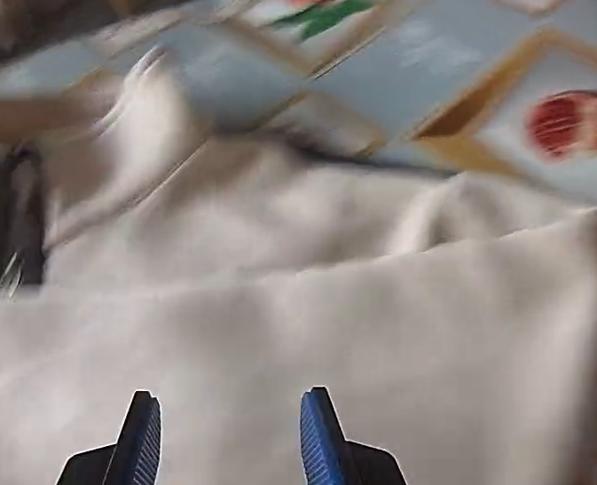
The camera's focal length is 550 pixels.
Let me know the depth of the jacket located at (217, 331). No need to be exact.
~19 centimetres.
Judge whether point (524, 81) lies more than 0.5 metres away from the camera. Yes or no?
No.
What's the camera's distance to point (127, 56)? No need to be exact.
~35 centimetres.
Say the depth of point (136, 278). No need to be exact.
~21 centimetres.
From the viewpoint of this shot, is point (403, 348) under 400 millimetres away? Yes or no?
Yes.
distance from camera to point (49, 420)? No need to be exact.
~17 centimetres.
